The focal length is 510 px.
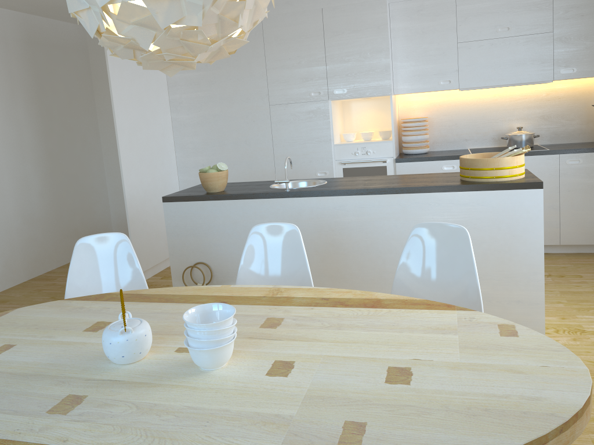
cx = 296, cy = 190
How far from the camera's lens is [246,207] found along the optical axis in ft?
11.1

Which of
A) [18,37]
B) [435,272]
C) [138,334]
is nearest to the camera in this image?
[138,334]

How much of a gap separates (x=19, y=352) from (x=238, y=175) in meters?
3.68

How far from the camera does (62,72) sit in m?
5.80

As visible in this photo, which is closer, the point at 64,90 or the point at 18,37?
the point at 18,37

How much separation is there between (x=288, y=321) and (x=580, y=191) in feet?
12.1

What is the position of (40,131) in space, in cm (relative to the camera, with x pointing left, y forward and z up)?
(272, 546, 63)

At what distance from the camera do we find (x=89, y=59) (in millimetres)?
6253

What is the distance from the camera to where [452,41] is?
15.5 feet

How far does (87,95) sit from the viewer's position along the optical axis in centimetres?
620

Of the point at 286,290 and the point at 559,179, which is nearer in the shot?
the point at 286,290

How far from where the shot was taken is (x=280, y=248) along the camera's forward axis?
2.58 metres

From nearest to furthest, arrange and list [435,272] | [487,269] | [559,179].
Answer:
[435,272] → [487,269] → [559,179]

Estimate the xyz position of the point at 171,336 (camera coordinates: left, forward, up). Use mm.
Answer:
(420, 1726, -492)

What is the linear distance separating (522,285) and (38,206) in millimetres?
4699

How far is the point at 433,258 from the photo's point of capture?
231 cm

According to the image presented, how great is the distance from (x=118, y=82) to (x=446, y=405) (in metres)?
4.13

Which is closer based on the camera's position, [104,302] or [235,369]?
[235,369]

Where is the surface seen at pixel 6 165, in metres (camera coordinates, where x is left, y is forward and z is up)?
(2.84, 5.01, 0.24)

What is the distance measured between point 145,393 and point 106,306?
805mm

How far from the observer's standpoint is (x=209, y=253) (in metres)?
3.50

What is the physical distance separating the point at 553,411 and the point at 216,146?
4.51 m

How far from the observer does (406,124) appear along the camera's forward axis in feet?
16.6
